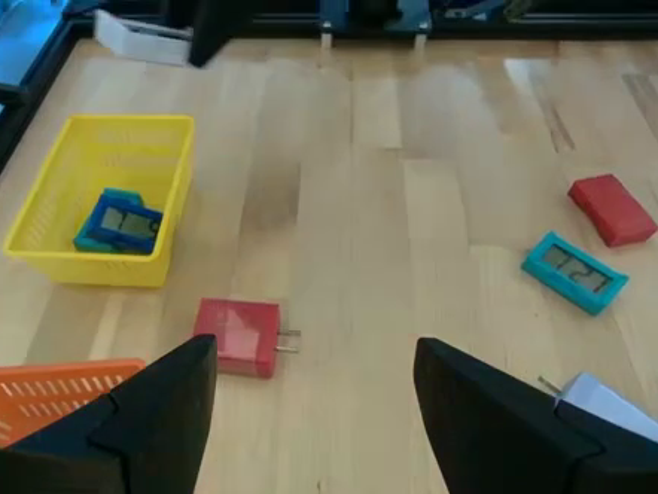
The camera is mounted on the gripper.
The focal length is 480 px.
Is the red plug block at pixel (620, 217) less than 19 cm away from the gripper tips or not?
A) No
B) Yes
A)
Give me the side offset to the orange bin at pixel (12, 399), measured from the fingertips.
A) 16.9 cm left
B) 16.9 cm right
A)
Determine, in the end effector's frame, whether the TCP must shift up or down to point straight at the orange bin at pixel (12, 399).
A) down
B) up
A)
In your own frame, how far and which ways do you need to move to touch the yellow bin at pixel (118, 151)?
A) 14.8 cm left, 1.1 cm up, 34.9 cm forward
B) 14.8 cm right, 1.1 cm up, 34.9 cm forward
A)
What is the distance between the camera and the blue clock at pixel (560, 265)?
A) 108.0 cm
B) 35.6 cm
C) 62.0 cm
B)
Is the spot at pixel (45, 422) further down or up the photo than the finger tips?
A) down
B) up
A)
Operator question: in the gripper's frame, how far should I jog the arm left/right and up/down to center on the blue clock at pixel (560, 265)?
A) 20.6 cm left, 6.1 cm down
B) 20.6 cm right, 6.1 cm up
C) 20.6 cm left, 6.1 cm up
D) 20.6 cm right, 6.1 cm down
D)
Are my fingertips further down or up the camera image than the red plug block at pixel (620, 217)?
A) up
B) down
B)
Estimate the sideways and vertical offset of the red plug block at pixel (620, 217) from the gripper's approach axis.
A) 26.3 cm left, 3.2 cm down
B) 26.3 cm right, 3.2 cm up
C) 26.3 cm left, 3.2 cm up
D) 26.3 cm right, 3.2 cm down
D)
